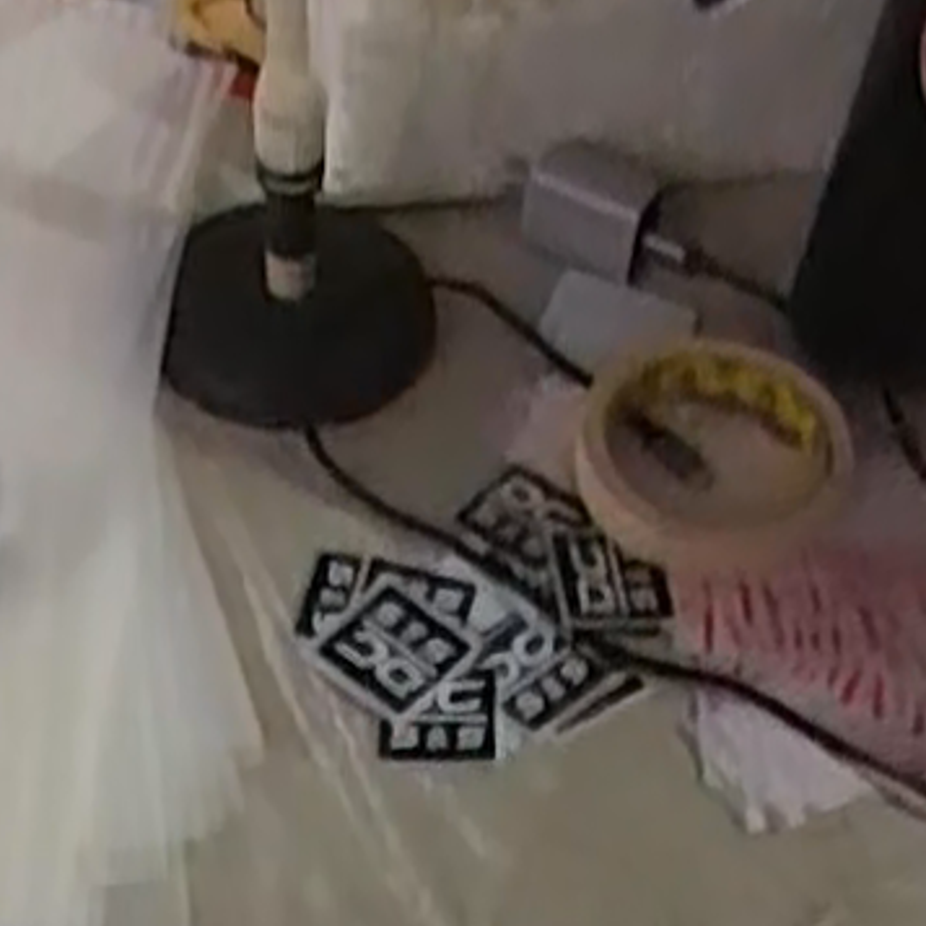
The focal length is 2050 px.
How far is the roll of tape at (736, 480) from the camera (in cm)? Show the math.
Edges: (573, 458), (855, 459)
Real span ≈ 10.1 cm
Apparent span = sqrt((855 - 573)^2 + (459 - 458)^2) = 282 px
Distance from the camera = focal length * real span / apparent span = 2050 * 10.1 / 282 = 73.4 cm
